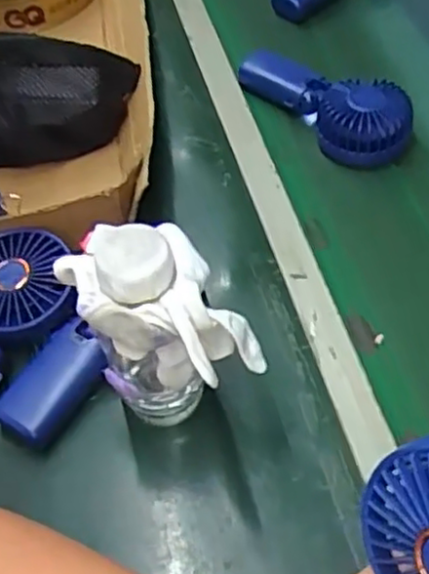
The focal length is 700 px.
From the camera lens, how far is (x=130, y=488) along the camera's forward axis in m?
0.456

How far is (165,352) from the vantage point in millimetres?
406

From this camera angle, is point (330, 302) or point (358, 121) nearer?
point (330, 302)

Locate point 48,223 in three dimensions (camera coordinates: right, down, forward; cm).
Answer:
(-12.6, -4.8, 53.9)

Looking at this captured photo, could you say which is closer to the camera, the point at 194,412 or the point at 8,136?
the point at 194,412

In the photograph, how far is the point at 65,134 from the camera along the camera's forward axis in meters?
0.605

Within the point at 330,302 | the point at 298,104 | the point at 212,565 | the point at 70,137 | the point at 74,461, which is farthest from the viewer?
the point at 298,104

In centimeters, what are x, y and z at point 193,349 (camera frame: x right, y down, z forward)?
(-1.1, 3.2, 35.4)

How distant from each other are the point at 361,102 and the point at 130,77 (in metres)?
0.208

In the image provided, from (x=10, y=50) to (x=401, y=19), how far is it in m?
0.467

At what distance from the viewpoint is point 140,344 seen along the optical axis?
387 mm

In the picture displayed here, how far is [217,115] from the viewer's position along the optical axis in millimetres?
673

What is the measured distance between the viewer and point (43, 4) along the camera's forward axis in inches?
28.44

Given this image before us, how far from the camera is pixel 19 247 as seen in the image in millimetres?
530

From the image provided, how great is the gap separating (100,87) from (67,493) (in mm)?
335

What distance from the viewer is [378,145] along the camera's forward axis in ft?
2.060

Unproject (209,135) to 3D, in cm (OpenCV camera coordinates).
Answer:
(-0.4, -14.0, 65.1)

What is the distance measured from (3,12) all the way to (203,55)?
200 mm

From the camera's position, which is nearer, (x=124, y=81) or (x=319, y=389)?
(x=319, y=389)

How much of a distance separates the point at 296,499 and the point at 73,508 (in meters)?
0.144

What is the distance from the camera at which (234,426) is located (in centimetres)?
47.9

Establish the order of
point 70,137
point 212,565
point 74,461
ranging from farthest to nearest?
point 70,137 → point 74,461 → point 212,565

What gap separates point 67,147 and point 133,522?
331 mm
